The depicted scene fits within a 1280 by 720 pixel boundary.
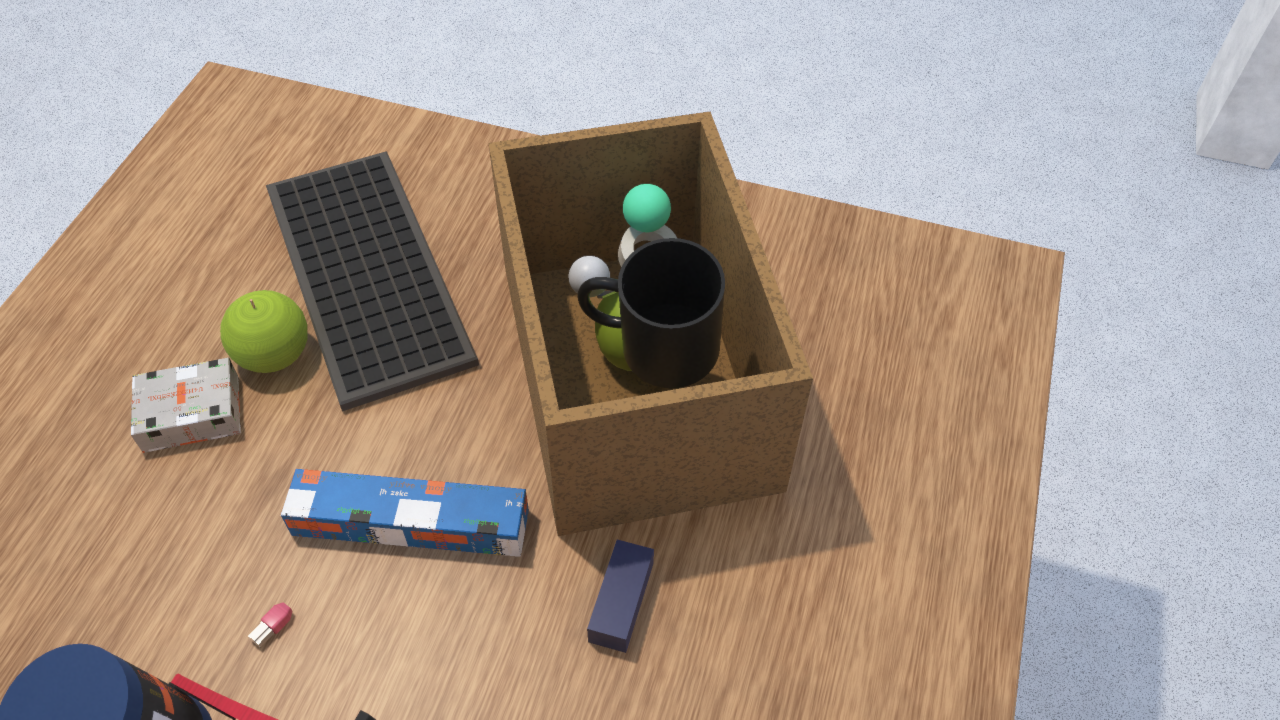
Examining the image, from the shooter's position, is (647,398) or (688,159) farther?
(688,159)

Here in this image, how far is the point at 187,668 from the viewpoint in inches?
33.68

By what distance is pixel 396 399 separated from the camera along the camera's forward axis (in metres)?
1.006

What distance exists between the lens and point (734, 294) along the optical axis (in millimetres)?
967

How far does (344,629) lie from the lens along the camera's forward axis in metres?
0.875

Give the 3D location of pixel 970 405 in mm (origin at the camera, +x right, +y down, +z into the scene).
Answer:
(302, 42, 1008)

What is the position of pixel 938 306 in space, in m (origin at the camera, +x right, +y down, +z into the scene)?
(0.291, -0.052, 1.077)

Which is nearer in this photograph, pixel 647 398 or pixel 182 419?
pixel 647 398

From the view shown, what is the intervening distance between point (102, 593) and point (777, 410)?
1.843ft

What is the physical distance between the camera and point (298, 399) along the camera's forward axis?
100.5 cm

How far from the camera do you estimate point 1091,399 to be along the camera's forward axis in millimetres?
1787

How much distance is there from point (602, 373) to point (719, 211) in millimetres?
185

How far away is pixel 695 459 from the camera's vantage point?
2.866 ft

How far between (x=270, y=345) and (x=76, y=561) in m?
0.235

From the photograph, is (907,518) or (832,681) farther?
(907,518)

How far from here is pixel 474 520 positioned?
89.2 cm

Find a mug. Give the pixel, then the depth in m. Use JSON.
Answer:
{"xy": [667, 298], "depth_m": 0.955}

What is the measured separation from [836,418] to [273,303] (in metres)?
0.515

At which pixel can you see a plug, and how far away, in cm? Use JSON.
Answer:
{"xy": [271, 623], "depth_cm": 86.4}
